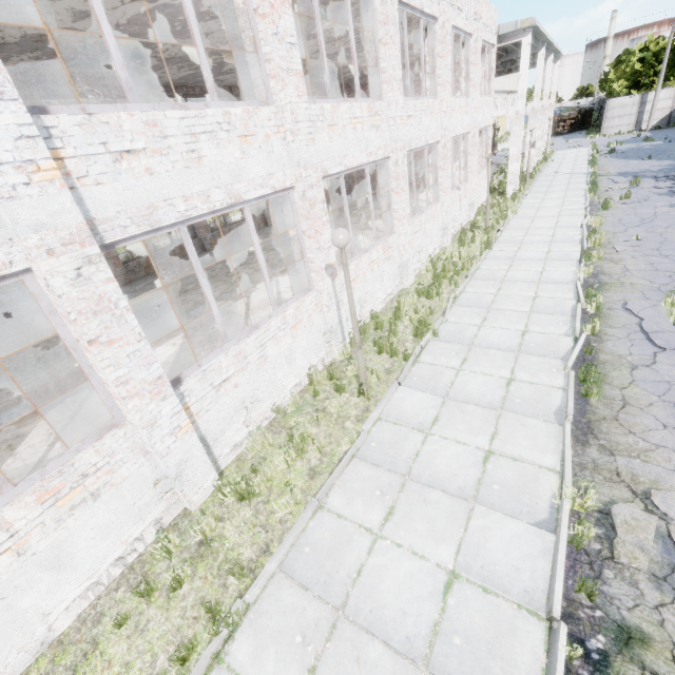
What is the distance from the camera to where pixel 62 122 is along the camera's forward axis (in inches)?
140

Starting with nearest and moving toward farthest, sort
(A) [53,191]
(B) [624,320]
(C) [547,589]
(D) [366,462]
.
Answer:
(A) [53,191] < (C) [547,589] < (D) [366,462] < (B) [624,320]

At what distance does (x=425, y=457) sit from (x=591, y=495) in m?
2.18

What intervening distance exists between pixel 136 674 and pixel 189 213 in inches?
222

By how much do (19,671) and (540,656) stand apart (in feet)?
18.9

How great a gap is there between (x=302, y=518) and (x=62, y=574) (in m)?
2.97

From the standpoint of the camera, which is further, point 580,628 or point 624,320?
point 624,320

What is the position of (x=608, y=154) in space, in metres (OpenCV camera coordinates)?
(22.87, -15.47, 28.53)

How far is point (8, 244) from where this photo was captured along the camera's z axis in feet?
10.9

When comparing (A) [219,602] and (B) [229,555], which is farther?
(B) [229,555]

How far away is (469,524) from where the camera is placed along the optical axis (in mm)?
4500

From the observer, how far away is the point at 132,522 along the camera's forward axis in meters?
4.80

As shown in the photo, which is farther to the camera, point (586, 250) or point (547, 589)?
point (586, 250)

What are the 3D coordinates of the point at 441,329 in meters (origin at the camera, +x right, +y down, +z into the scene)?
(2.74, -0.21, 8.91)

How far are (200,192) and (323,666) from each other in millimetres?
6043

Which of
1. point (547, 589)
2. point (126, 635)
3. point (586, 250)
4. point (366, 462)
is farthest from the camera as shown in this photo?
point (586, 250)

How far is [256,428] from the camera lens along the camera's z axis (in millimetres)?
6105

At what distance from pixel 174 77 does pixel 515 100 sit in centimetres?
9349

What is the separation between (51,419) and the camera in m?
6.23

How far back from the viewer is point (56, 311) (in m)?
3.82

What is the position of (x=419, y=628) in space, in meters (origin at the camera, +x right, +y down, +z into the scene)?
(0.89, 3.16, 3.68)

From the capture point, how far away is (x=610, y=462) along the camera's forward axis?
4.94 meters

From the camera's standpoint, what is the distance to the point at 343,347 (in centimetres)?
834
